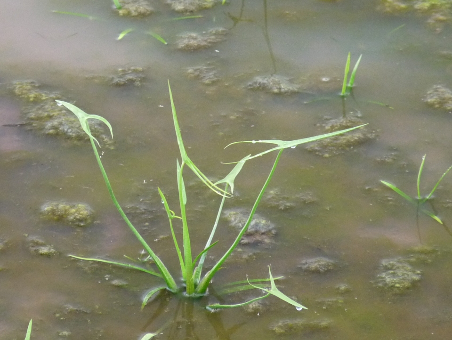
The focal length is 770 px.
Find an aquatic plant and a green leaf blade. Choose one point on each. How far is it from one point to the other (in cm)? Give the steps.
Aquatic plant: at (186, 258), depth ≈ 94.4 cm
Green leaf blade: at (118, 264), depth ≈ 99.0 cm
Difference across the image ≈ 9.0 cm
Depth difference = 99.0 - 94.4 = 4.6 cm
Distance = √(difference across the image² + depth difference²) = √(9.0² + 4.6²) = 10.1 cm
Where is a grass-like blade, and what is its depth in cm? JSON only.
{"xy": [143, 243], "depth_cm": 95.3}
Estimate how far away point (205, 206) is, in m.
1.098
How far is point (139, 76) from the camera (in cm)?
131.5
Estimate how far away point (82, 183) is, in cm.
112.4
